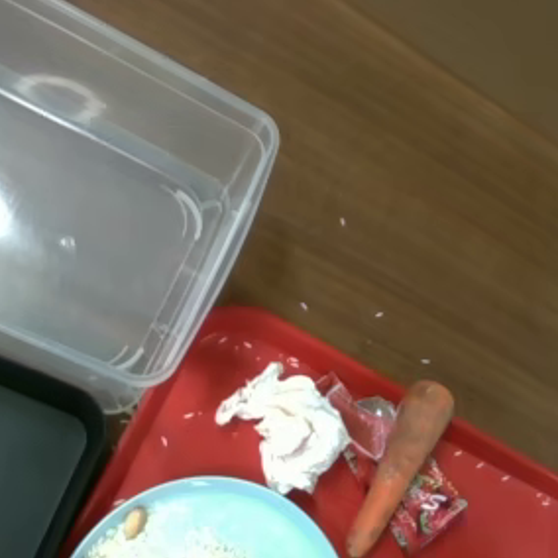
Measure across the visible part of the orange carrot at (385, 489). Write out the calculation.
Actual span ≈ 13.0 cm
Endpoints: (352, 557), (439, 383)
Span in pixels = √((439 − 352)² + (557 − 383)²) = 195 px
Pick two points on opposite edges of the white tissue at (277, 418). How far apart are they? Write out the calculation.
Actual span ≈ 7.6 cm
Endpoints: (247, 382), (323, 472)
Span in pixels = √((323 − 247)² + (472 − 382)²) = 118 px
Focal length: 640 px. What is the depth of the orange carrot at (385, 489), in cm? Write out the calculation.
Distance = focal length × actual span ÷ span in pixels = 640 × 13.0 ÷ 195 = 42.7 cm
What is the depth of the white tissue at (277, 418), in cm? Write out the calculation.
Distance = focal length × actual span ÷ span in pixels = 640 × 7.6 ÷ 118 = 41.2 cm
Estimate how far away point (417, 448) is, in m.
0.43
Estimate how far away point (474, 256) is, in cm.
53.8
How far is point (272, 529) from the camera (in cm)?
41.0
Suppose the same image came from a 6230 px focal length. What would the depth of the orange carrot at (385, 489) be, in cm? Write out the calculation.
Distance = focal length × actual span ÷ span in pixels = 6230 × 13.0 ÷ 195 = 415.3 cm
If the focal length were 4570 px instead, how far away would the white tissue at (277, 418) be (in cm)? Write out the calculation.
Distance = focal length × actual span ÷ span in pixels = 4570 × 7.6 ÷ 118 = 294.3 cm
